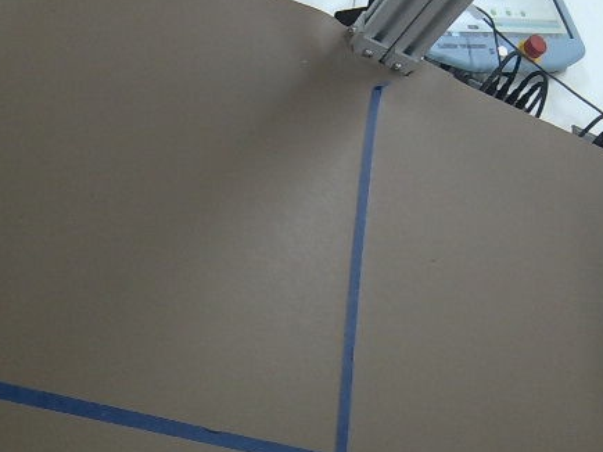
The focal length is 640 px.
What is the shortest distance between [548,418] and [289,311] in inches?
9.88

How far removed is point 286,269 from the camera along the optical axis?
0.497m

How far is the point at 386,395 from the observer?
0.488 meters

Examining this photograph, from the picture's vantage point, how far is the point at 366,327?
1.659ft

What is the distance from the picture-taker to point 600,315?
2.034 ft

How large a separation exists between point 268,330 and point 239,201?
0.342 feet

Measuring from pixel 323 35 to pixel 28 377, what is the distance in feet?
1.298

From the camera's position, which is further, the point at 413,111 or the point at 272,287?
the point at 413,111

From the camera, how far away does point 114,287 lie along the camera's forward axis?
437 mm

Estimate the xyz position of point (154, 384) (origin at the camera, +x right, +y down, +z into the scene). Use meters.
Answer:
(-0.097, 0.105, 0.422)

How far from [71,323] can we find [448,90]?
0.429 m

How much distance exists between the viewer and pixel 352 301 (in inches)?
20.09

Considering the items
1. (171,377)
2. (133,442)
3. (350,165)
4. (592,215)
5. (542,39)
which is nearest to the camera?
(133,442)

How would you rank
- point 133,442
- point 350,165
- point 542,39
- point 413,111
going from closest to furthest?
point 133,442
point 350,165
point 413,111
point 542,39

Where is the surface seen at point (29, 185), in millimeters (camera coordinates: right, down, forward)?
(-185, -28, 443)

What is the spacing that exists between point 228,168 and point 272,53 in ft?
0.426

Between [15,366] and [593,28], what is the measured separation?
0.970 metres

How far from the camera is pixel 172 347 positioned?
1.433 ft

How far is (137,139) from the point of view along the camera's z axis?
49.0 centimetres

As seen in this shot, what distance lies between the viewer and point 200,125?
0.518 meters

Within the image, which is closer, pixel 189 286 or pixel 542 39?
pixel 189 286

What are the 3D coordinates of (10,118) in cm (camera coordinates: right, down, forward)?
(-20.3, -7.5, 45.6)

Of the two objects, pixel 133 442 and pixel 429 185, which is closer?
pixel 133 442
